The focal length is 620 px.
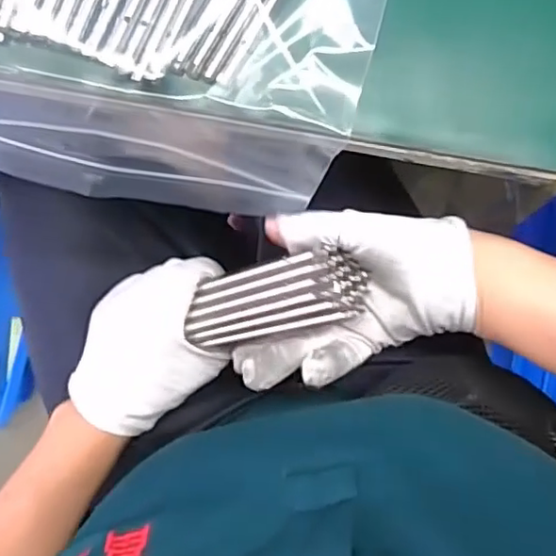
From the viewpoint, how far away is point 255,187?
348 mm

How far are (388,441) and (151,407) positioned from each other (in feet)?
0.723

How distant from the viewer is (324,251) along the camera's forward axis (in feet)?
1.135

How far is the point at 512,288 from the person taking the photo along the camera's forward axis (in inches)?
13.62

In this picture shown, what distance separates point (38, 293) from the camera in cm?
52.0

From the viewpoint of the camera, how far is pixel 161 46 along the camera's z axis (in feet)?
0.949

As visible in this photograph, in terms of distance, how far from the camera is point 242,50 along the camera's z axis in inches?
11.78

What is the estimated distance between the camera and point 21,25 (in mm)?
285

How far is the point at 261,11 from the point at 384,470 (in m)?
0.218

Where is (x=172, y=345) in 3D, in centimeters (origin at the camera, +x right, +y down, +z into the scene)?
(-6.8, 3.9, 41.7)

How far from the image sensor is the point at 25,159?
0.315 metres

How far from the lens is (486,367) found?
44.7cm

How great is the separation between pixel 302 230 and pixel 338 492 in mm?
152

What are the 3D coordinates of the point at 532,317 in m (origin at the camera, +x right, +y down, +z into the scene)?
(0.140, 0.019, 0.343)

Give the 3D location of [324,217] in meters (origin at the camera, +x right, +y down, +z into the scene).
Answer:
(0.027, -0.037, 0.348)
